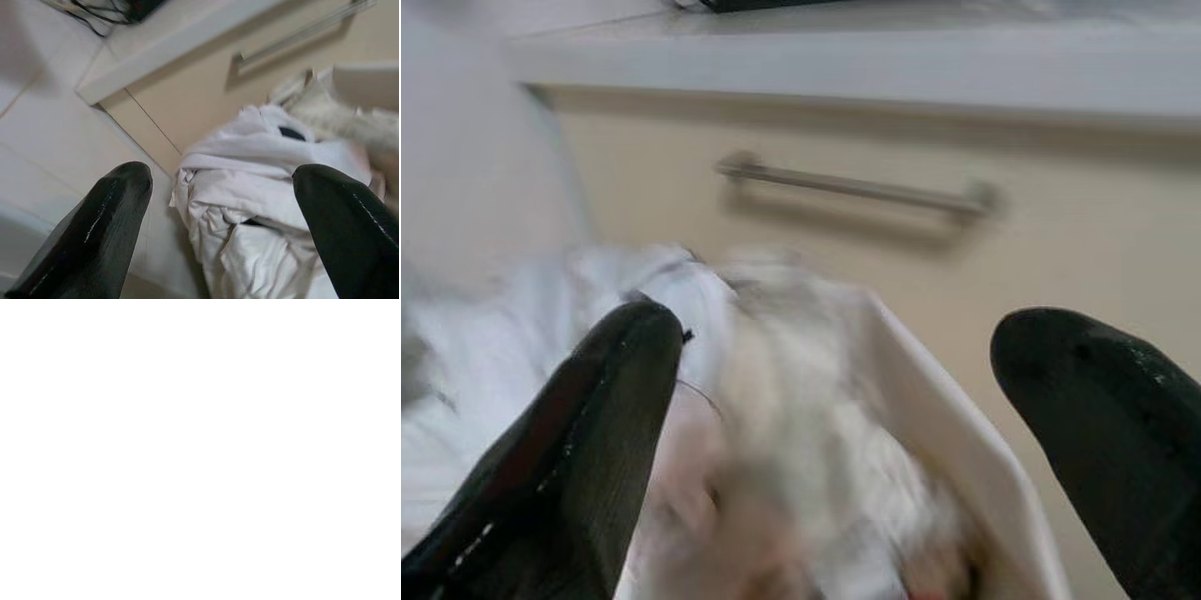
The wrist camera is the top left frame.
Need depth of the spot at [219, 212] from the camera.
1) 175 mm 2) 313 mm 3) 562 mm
2) 313 mm

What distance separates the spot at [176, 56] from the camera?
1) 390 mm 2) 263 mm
1) 390 mm

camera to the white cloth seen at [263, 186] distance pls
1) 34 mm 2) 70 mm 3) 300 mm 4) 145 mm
3) 300 mm

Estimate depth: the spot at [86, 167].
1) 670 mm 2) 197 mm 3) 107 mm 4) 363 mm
4) 363 mm

